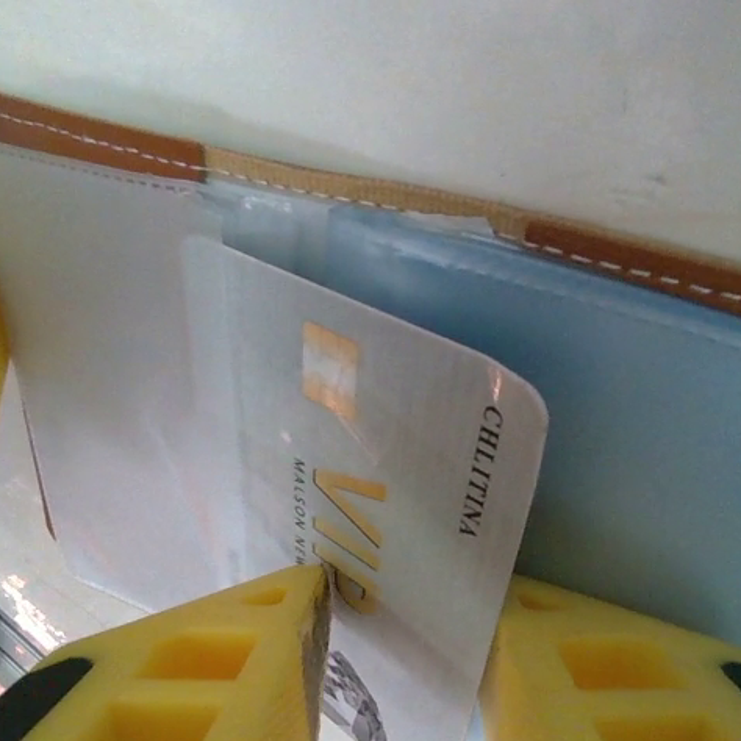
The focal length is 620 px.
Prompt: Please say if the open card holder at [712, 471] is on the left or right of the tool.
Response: right

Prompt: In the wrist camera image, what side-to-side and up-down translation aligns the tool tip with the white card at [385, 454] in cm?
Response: left by 0.3 centimetres and up by 2.9 centimetres

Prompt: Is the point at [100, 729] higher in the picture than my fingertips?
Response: no

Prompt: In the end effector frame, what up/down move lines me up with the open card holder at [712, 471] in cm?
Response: up by 3.2 centimetres

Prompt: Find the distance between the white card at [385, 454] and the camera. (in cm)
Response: 7.7 centimetres

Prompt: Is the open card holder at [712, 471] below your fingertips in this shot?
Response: no

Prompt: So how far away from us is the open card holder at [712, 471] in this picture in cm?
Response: 6.8 centimetres

